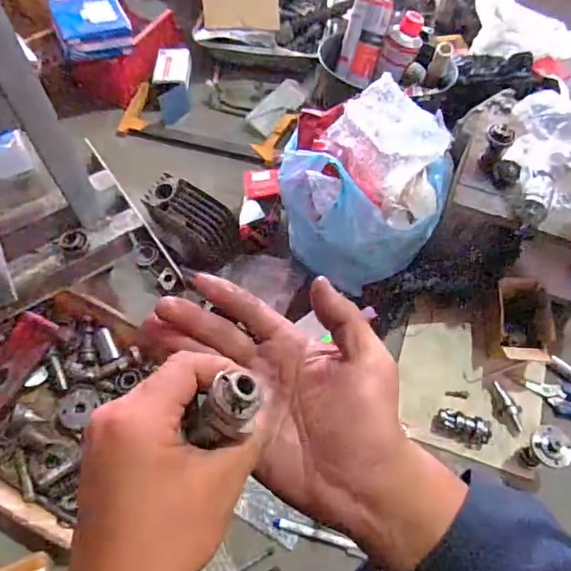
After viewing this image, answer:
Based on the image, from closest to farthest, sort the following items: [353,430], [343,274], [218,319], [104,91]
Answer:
[353,430], [218,319], [343,274], [104,91]

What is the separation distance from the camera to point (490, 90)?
1.007 meters

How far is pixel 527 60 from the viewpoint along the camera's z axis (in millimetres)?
967

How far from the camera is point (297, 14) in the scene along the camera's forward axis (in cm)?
120.1

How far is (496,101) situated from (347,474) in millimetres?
919

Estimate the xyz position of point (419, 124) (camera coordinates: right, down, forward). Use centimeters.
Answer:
(17.2, -20.7, 63.8)

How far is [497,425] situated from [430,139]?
438mm

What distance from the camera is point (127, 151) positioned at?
1074mm

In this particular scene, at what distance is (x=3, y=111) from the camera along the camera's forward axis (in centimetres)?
51.3

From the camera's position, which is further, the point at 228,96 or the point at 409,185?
the point at 228,96

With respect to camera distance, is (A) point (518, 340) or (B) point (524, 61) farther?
(B) point (524, 61)

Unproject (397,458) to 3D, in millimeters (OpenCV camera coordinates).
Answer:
(61, 93, 274)

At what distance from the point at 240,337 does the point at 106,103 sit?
0.918m

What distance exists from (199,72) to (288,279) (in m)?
0.572

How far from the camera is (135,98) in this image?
108.7cm

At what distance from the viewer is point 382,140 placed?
627mm

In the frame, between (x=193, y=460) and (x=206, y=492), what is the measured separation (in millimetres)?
17

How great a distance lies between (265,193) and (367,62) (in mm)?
294

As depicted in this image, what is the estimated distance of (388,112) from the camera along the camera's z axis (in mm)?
622

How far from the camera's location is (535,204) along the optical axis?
2.204ft

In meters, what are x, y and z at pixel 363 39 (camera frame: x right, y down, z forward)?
(0.136, -0.429, 0.867)

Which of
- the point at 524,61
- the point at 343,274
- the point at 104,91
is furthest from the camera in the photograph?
the point at 104,91

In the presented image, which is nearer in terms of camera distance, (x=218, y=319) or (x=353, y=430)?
(x=353, y=430)
